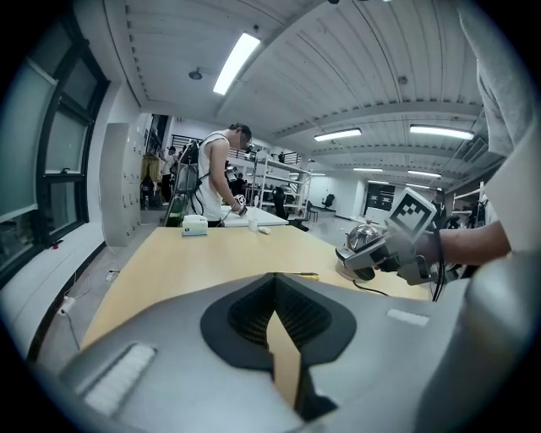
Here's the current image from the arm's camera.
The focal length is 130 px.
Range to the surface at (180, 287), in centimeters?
Close to 27.8 centimeters.
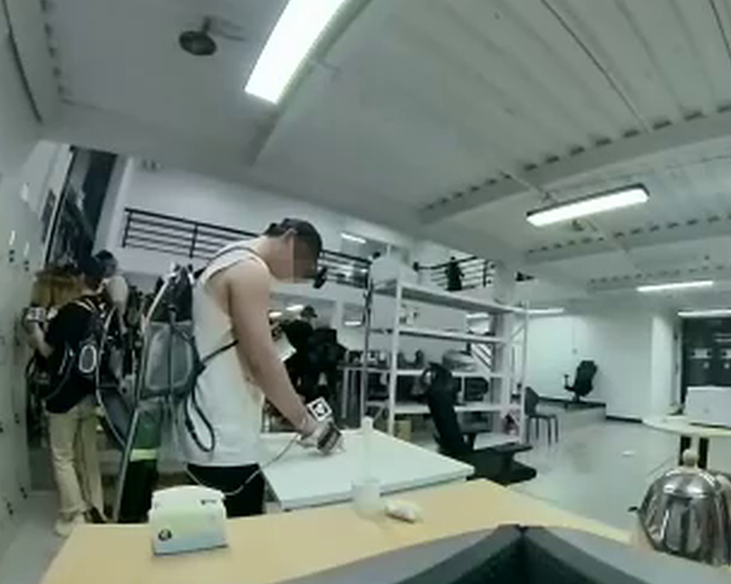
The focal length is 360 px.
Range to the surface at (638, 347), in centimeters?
Close to 389.5 centimeters.
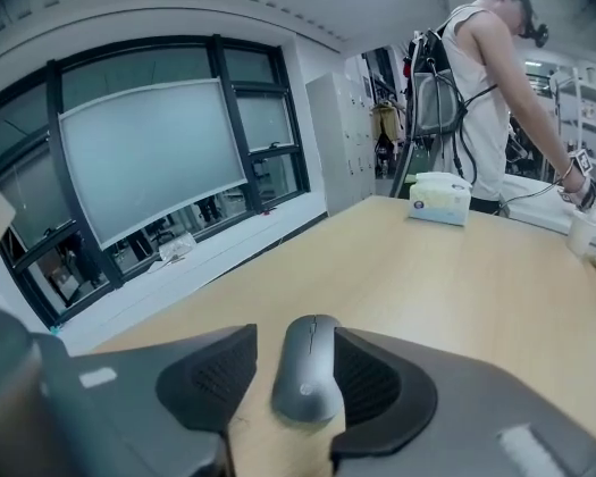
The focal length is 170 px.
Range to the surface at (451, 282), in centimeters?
Close to 18.7 centimeters.
